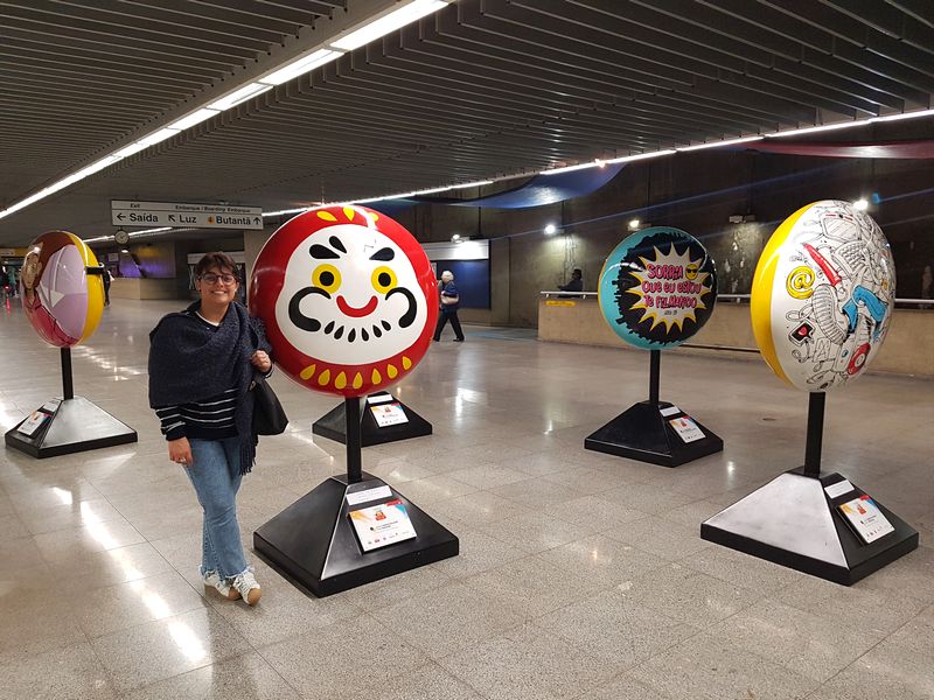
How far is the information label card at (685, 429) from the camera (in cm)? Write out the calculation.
Edge pixels: (676, 417), (695, 441)
Physical size ≈ 23.8 cm
Size in pixels = √((695 − 676)² + (441 − 417)²) = 31 px
Focal length ≈ 700 px
Depth = focal length × physical size ÷ size in pixels = 700 × 23.8 ÷ 31 = 537.4 cm
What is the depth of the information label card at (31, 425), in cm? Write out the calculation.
Edge pixels: (43, 411), (22, 434)
Physical size ≈ 26.2 cm
Size in pixels = √((43 − 22)² + (434 − 411)²) = 31 px
Depth = focal length × physical size ÷ size in pixels = 700 × 26.2 ÷ 31 = 591.6 cm
